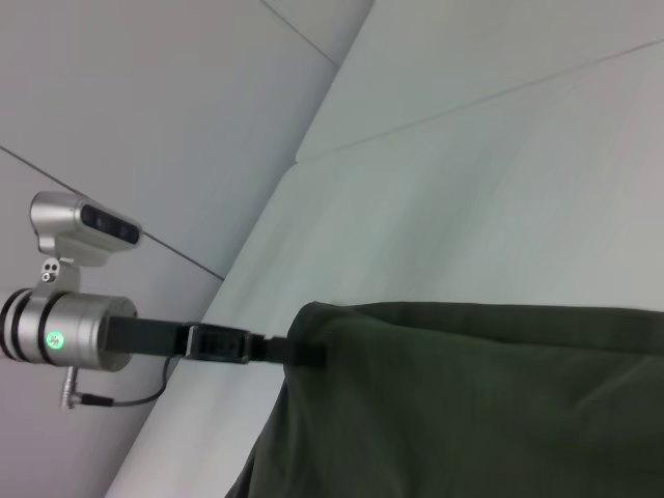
The shirt at pixel (467,405) lies at a distance from the spot at pixel (331,252) of about 31.0 centimetres.
The spot at pixel (361,114) lies at a distance from the spot at pixel (284,248) of about 20.2 centimetres.
The spot at pixel (510,336) lies at a distance from the spot at pixel (317,136) of about 58.1 centimetres.
The spot at pixel (109,59) lies at a distance from the spot at pixel (556,209) of about 65.4 centimetres.
The distance from the camera to the shirt at pixel (467,405) is 38.5 centimetres.
In this image, the depth of the spot at pixel (109,59) is roughly 84.2 centimetres.
